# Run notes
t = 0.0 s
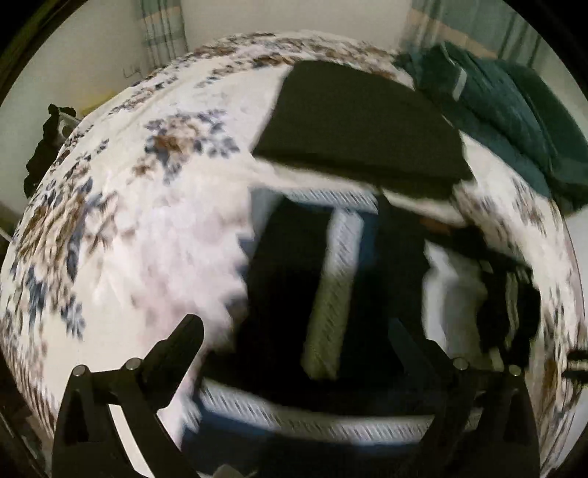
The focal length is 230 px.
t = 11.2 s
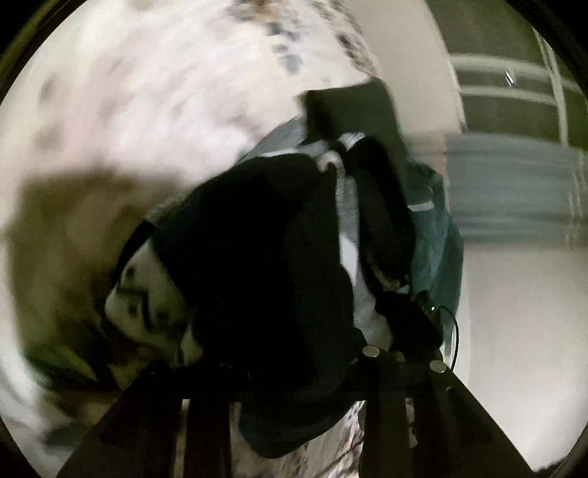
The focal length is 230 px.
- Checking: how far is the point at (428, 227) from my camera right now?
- About 0.662 m.
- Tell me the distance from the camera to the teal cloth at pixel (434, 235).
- About 0.696 m.
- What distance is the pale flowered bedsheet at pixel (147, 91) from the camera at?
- About 0.086 m.
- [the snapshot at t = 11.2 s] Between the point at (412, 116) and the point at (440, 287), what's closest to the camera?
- The point at (440, 287).
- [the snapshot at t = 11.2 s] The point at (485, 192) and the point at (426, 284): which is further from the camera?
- The point at (485, 192).
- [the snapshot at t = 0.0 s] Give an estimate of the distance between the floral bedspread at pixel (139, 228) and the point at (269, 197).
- About 0.179 m.
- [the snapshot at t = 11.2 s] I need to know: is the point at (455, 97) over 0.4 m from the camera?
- Yes.
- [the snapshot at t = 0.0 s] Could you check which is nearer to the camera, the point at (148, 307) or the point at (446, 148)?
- The point at (148, 307).
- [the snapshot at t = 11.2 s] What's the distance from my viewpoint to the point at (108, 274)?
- About 0.080 m.
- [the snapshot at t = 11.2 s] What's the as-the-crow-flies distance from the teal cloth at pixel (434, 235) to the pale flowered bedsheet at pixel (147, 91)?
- About 0.843 m.
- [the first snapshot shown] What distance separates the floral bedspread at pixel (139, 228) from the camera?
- About 0.243 m.
